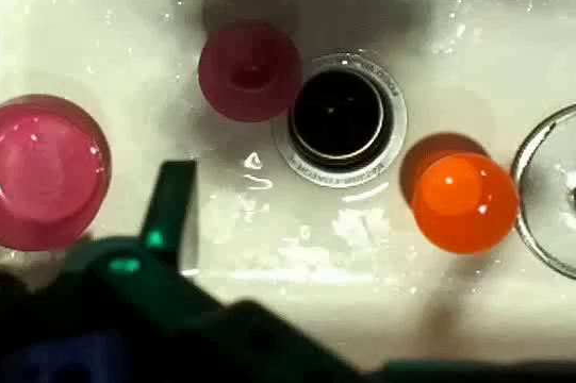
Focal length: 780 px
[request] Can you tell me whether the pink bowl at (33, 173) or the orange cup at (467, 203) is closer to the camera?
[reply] the orange cup
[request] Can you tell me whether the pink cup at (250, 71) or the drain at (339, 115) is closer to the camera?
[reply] the pink cup
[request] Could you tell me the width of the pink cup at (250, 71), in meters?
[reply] 0.075 meters
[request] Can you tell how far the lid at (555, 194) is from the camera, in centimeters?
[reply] 64.0 centimeters
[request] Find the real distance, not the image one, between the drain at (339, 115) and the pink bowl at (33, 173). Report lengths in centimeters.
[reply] 26.4 centimeters
